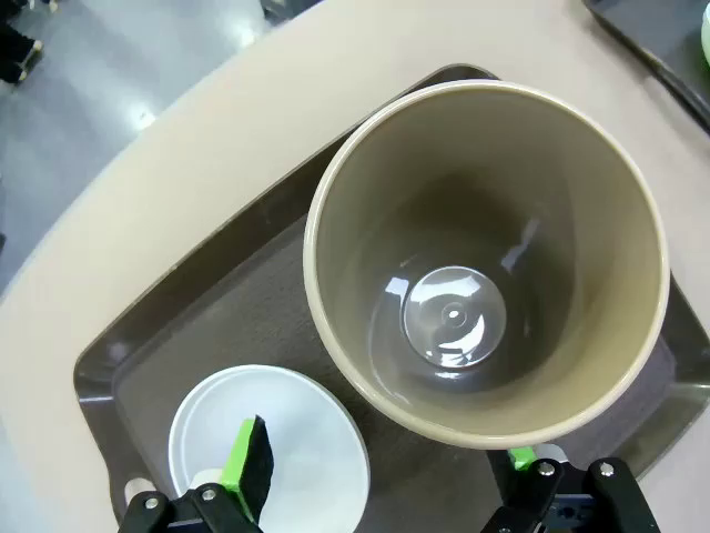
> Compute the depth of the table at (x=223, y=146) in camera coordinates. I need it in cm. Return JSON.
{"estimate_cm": 27.5}
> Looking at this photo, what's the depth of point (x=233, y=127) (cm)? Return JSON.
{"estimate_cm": 27.8}
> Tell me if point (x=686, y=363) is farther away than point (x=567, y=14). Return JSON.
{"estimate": false}
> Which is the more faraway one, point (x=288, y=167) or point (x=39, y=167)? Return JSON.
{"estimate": "point (x=39, y=167)"}
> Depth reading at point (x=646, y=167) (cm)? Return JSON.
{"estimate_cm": 25.2}
